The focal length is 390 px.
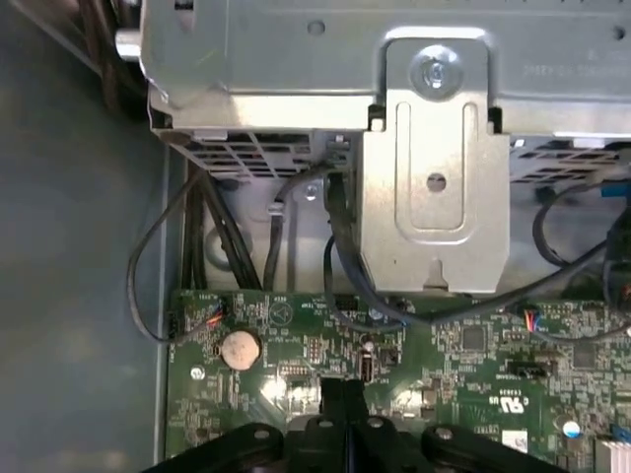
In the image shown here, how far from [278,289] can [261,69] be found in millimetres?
126

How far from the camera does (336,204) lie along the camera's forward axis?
0.145 m

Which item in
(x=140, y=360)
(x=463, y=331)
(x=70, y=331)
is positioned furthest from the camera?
(x=463, y=331)

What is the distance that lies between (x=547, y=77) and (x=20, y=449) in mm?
193

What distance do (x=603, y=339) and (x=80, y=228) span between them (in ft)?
0.818

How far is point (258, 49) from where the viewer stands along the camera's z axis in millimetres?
131

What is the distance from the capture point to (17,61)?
0.100 meters

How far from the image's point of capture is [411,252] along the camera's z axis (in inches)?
4.99

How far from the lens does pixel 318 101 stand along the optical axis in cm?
13.1

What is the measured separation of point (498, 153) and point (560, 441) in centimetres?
16.8

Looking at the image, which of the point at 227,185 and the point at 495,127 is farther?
the point at 227,185

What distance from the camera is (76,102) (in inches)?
4.98

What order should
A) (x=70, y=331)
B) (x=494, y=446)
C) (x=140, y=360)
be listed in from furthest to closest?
(x=140, y=360) → (x=70, y=331) → (x=494, y=446)

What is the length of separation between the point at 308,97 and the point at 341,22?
0.091 feet

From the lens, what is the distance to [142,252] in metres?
0.180

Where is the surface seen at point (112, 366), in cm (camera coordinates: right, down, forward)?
(-8.0, 5.0, 15.6)

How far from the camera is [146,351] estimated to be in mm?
188

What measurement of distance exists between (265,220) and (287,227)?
0.53 inches

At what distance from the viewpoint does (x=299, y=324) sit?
0.683 feet

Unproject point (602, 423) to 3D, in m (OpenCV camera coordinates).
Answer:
(0.151, 0.095, 0.202)

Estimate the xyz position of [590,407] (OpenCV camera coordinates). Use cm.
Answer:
(14.5, 8.7, 20.3)

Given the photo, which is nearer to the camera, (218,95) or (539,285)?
(218,95)

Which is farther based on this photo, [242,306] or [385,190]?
[242,306]
